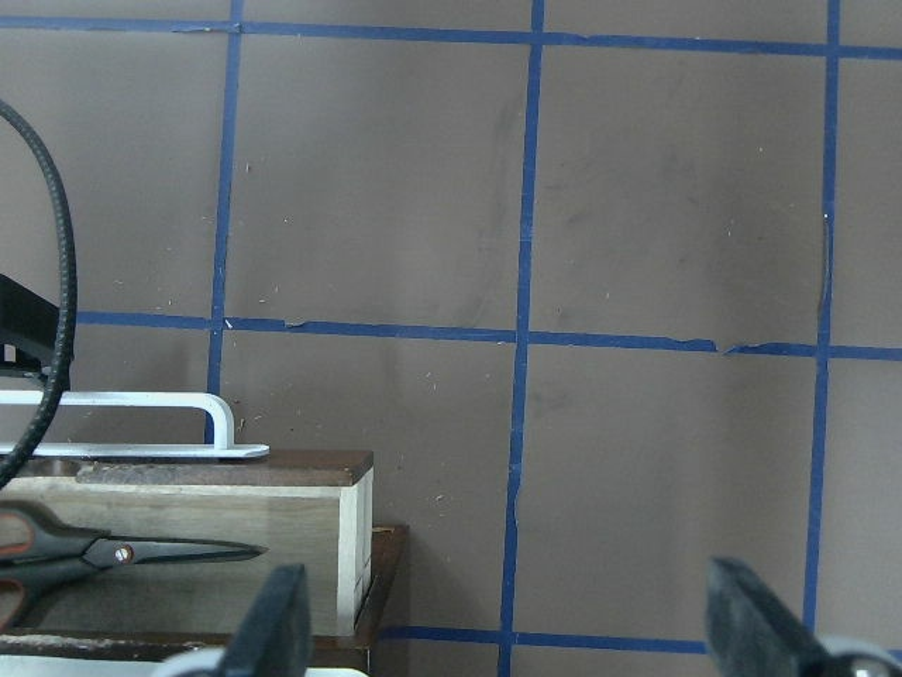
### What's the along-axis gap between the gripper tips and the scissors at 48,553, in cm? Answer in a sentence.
The axial distance from the jaws to the scissors at 48,553 is 19.8 cm.

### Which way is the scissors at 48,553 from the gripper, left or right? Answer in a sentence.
Relative to my fingers, the scissors at 48,553 are on my left.

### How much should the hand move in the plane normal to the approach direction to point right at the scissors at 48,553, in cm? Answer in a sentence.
To center the scissors at 48,553 on the tool axis, the gripper moves 24.3 cm to the left and 8.4 cm down.

